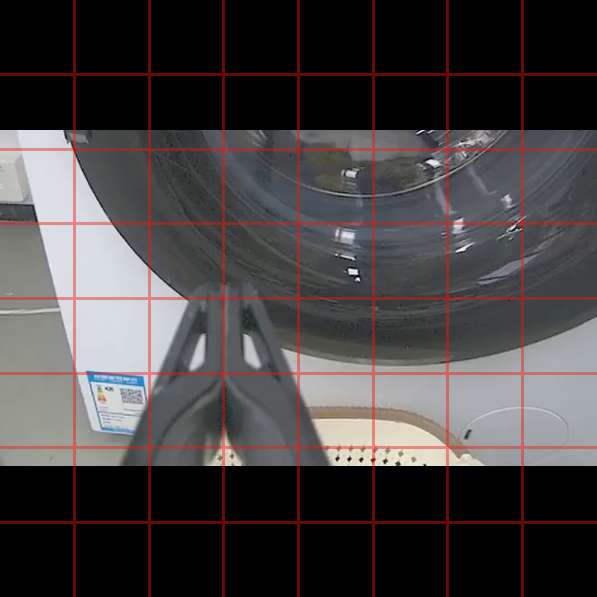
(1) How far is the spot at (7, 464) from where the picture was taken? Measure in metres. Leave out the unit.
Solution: 0.66
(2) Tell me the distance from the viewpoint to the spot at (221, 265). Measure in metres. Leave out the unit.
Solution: 0.46
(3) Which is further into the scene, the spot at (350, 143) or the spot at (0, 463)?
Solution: spot at (0, 463)
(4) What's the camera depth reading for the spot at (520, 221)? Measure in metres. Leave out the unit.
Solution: 0.44
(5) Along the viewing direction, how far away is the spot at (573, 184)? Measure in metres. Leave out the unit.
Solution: 0.42
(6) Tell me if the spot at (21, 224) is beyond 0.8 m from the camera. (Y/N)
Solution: Y
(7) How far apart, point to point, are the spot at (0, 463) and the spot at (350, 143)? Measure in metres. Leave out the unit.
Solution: 0.59
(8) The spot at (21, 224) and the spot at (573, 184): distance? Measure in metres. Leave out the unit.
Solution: 1.09
